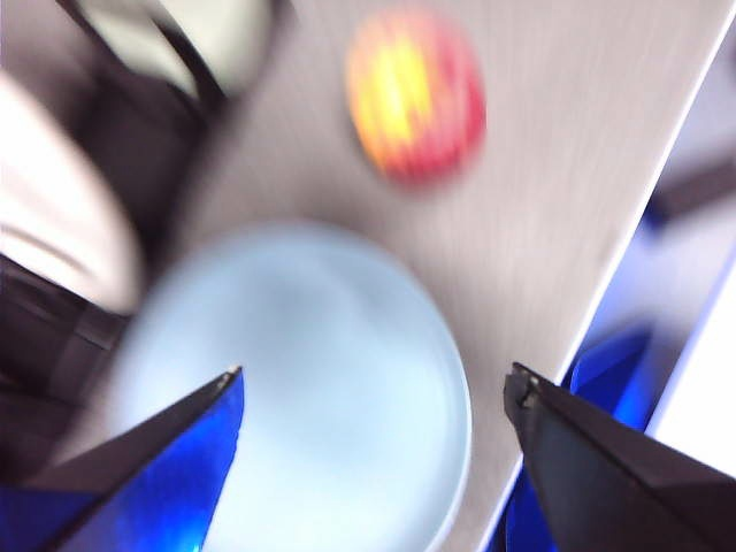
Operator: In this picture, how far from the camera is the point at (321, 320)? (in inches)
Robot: Estimated at 12.2 inches.
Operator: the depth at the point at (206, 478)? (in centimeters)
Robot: 8.0 centimeters or so.
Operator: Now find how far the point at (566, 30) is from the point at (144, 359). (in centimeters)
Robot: Just about 31.5 centimeters.
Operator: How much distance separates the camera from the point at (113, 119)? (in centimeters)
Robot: Around 36.5 centimeters.
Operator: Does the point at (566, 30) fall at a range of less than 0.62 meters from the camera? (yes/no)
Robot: yes
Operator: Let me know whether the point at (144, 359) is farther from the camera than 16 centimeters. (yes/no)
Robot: yes
